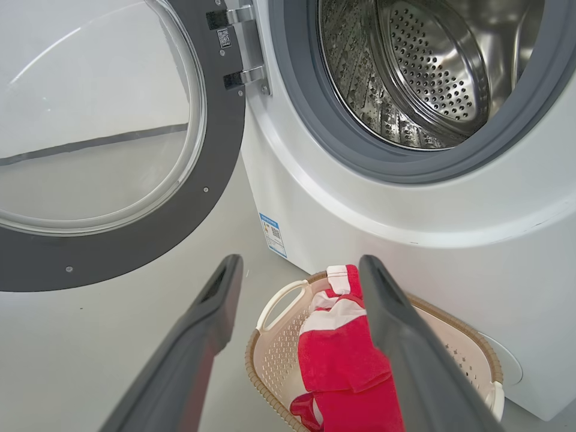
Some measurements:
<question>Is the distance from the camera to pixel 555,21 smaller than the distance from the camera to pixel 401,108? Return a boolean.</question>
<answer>true</answer>
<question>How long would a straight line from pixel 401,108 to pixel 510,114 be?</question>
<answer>0.399 metres</answer>
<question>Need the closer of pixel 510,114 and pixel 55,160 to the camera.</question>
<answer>pixel 510,114</answer>
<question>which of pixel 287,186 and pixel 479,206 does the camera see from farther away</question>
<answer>pixel 287,186</answer>
